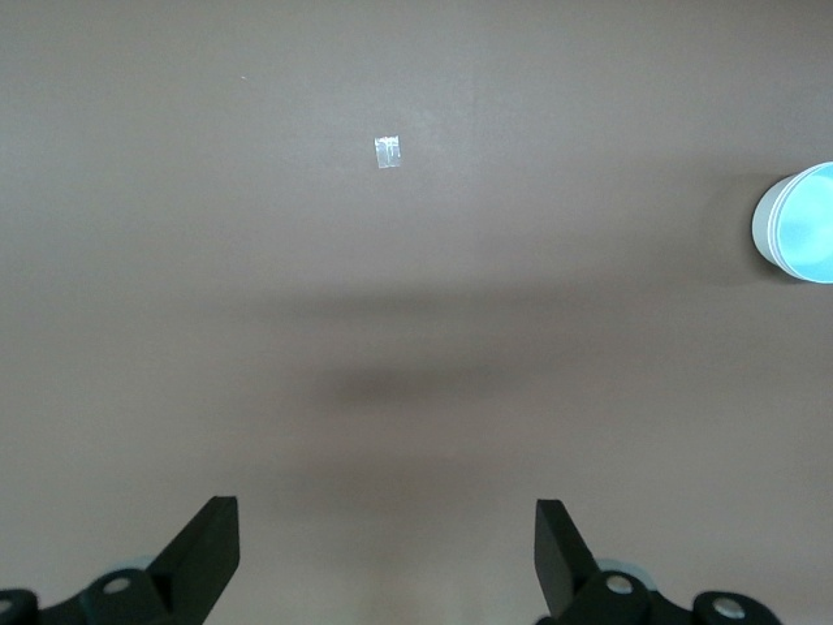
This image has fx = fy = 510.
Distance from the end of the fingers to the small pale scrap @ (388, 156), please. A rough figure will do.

about 42 centimeters

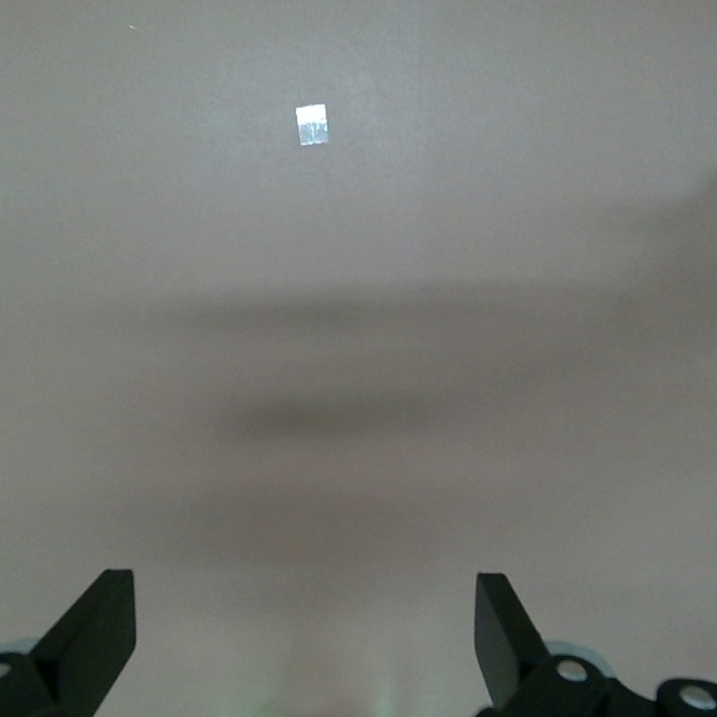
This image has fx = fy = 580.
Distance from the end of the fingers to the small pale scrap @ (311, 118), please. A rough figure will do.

about 41 centimeters

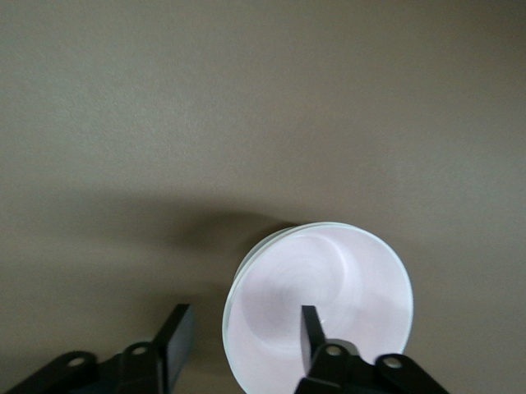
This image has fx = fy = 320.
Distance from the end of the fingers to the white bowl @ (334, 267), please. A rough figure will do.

about 9 centimeters

